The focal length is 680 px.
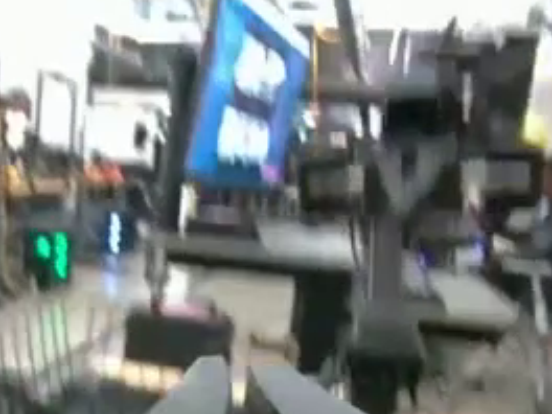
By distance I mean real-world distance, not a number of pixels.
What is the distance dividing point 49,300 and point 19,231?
2.315 ft

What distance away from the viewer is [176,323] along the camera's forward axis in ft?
10.469

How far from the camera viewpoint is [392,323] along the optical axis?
2.576 ft

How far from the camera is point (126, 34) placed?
215.91 inches

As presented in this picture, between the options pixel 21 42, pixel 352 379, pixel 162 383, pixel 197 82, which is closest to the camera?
pixel 352 379

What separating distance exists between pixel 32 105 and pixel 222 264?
4.403m

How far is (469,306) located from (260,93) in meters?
0.675

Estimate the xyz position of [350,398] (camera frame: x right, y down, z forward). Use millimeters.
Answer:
(83, 218, 773)

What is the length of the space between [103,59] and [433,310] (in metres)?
4.624

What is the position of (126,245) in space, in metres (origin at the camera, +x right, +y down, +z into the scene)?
(-1.339, 0.344, 5.939)

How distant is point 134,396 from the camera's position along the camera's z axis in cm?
81.6

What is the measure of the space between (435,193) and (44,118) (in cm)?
526.3

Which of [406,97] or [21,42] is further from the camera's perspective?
[21,42]

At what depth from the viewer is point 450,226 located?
55.1 centimetres

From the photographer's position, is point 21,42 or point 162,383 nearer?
point 162,383

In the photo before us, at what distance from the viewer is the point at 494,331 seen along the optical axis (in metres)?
1.358

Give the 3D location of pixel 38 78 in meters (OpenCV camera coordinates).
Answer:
(-1.897, -1.028, 5.321)

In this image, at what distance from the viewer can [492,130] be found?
581 mm

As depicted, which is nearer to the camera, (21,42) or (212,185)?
(212,185)

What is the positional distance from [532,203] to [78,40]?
531.6 cm

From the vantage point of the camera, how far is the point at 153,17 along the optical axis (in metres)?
5.532

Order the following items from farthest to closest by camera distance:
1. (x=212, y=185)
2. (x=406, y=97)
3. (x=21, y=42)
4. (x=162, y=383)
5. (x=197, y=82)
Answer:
(x=21, y=42), (x=212, y=185), (x=197, y=82), (x=162, y=383), (x=406, y=97)

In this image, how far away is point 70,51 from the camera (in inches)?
212.08
